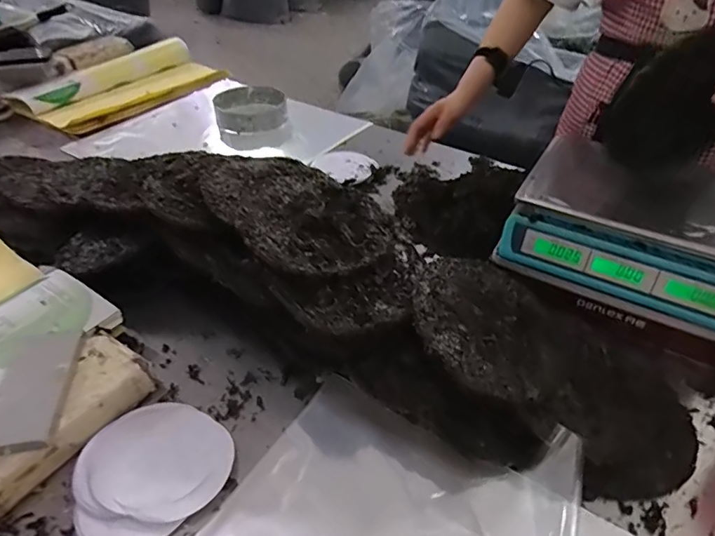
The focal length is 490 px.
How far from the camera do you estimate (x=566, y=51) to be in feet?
4.556

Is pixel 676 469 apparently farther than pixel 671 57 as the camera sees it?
No

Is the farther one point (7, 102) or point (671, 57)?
point (7, 102)

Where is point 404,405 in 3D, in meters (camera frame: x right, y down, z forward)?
(0.055, 0.158, 0.565)

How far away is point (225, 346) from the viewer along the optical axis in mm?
692

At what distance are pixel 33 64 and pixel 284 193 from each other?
1.074 meters

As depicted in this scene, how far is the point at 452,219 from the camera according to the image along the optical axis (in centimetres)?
85.0

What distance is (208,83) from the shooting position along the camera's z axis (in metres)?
1.410

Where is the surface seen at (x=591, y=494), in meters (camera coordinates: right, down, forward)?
(0.252, 0.244, 0.521)

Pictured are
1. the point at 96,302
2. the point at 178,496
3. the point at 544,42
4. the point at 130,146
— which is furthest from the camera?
the point at 544,42

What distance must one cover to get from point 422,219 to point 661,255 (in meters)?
0.395

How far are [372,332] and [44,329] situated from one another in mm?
429

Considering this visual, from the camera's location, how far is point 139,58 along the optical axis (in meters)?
1.451

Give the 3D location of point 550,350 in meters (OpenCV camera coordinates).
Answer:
(0.227, 0.097, 0.570)

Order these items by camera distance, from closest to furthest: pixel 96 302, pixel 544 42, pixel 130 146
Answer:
pixel 96 302
pixel 130 146
pixel 544 42

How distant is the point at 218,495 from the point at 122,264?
374 millimetres

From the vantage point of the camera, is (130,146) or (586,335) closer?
(586,335)

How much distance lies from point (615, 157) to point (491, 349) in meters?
0.369

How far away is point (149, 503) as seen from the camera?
0.521m

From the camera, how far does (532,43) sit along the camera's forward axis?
1339mm

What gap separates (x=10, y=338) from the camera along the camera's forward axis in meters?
0.645

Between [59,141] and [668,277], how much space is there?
1.277 metres

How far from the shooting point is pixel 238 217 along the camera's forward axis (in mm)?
620
